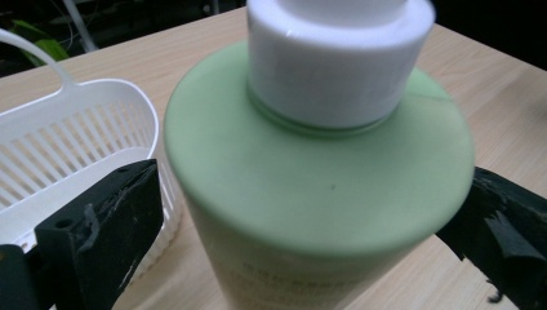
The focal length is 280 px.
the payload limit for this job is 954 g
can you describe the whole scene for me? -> a pale green bottle with a white top fills the middle of the view, with black gripper jaws on either side of it. a white slatted plastic basket sits to the left on a light wood-look table. the background is dark, with a bit of green at the top left.
Distance of pixel (525, 138) from the lens? -> Around 33.2 centimeters.
If I'm looking through this camera, how far away is the basket at (78, 136)? -> Around 21.9 centimeters.
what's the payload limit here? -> the payload limit is 954 g.
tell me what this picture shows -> it's a close-up of a green bottle with a white cap between two black gripper jaws, next to a white basket on a table.
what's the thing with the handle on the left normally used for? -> it's normally used for holding and carrying small items.
How far is pixel (150, 107) from where the picture was taken? -> Around 18.3 centimeters.
